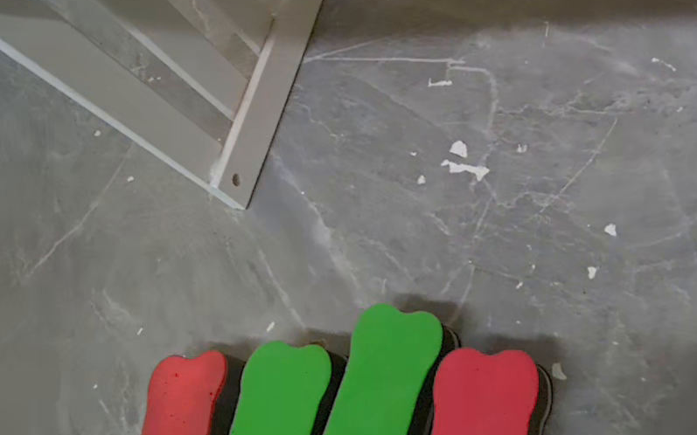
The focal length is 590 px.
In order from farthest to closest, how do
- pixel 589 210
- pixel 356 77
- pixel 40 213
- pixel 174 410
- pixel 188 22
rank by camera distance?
pixel 40 213
pixel 356 77
pixel 188 22
pixel 174 410
pixel 589 210

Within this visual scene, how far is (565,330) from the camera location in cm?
20.7

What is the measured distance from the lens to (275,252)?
0.299 metres

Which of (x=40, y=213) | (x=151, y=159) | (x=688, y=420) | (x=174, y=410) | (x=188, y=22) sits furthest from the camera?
(x=40, y=213)

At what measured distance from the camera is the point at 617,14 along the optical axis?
254 millimetres

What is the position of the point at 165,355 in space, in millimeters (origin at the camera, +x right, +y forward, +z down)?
(-79, 306, 61)

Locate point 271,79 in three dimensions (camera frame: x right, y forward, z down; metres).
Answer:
(-0.034, 0.328, -0.064)

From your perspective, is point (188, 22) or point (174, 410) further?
point (188, 22)

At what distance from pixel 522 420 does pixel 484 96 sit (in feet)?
0.483

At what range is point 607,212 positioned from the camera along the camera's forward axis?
218 millimetres

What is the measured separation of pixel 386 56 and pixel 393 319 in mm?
144

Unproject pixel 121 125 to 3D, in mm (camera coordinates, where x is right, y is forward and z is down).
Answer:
(-83, 272, -33)

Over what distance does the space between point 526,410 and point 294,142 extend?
0.187 metres

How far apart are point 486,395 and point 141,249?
216 mm

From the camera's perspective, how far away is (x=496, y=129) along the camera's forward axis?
263 millimetres

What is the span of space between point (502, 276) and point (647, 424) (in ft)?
0.256

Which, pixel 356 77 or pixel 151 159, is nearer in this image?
pixel 356 77

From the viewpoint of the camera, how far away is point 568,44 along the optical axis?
0.261 meters

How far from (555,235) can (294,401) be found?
0.117 m

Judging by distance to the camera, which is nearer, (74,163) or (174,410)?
(174,410)

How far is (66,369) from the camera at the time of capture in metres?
0.337

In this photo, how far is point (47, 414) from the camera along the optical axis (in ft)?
1.080

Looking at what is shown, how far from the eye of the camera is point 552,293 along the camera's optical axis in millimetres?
216
